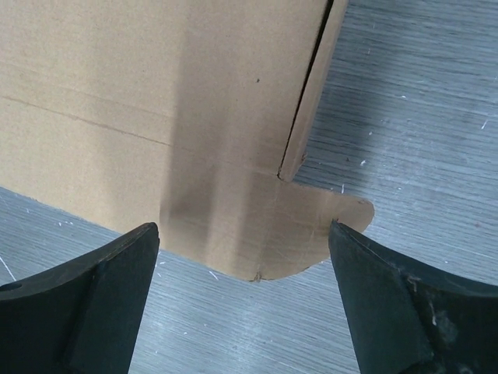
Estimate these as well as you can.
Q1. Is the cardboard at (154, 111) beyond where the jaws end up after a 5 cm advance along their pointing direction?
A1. nope

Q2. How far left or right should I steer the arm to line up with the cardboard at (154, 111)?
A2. left: 3.9 cm

